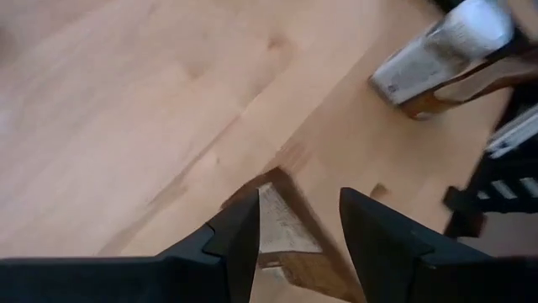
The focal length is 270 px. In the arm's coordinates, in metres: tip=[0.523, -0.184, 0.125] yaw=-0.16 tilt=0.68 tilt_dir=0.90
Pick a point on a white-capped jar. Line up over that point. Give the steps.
White-capped jar: at (441, 50)
Going straight down, the gripper lands at: (292, 202)
Error right in the picture: about 0.143 m
Error up in the picture: about 0.121 m
Picture right, in the arm's axes = (cos(yaw), sin(yaw)) = (cos(-0.16), sin(-0.16)) = (0.987, -0.159)
Picture up, in the arm's axes = (-sin(yaw), cos(yaw)) = (0.159, 0.987)
Move = error right * picture right + error up * picture up = 0.143 * (0.987, -0.159) + 0.121 * (0.159, 0.987) = (0.160, 0.097) m
Goal = tip + move = (0.523, -0.184) + (0.160, 0.097) = (0.683, -0.087) m
Distance to move = sqrt(0.160^2 + 0.097^2) = 0.187 m
Lined up already (within 0.02 m)? 0.187 >= 0.02, so no
